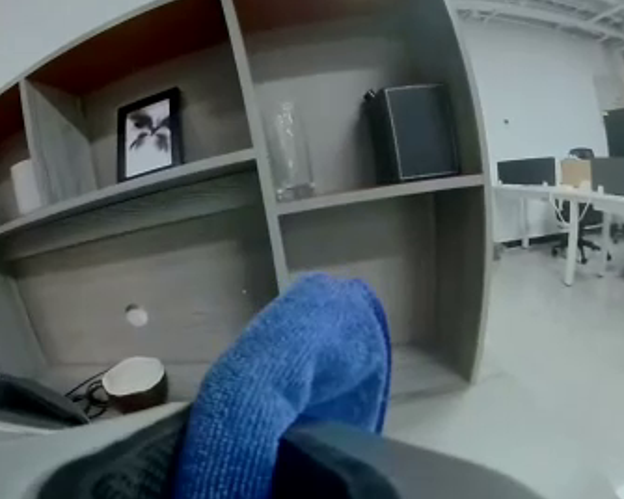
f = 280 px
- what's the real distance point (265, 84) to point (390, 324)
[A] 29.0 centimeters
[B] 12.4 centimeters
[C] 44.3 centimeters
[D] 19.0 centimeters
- [C]
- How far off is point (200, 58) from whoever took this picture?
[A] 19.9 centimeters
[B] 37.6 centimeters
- [B]
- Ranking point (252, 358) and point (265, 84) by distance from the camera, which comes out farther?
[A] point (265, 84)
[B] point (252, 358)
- [A]
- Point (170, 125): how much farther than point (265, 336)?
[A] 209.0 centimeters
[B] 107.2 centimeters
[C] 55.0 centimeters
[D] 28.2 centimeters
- [D]
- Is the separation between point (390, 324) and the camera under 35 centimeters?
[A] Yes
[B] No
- [B]
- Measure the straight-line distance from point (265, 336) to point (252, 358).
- 0.9 centimeters
